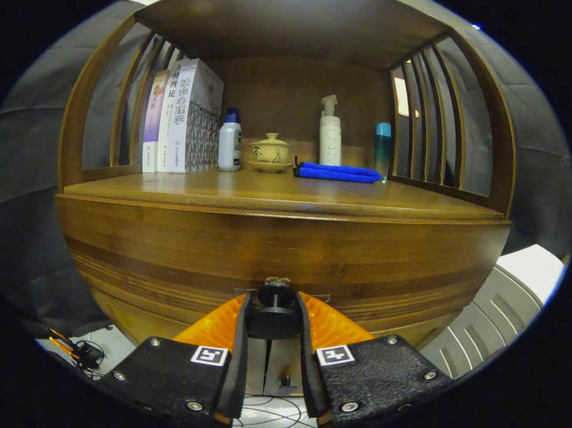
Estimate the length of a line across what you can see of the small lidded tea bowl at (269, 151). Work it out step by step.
Real size ≈ 6.9 cm
Edges: (251, 152), (290, 152)
Size in the image = 290 − 251 = 39 px
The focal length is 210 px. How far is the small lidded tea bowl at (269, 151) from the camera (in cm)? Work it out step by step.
Distance = focal length × real size / size in the image = 210 × 6.9 / 39 = 37.2 cm
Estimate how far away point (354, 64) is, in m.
0.374
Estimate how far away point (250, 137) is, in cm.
45.7
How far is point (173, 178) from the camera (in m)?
0.232
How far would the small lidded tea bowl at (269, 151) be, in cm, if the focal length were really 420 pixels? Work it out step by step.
Distance = focal length × real size / size in the image = 420 × 6.9 / 39 = 74.3 cm
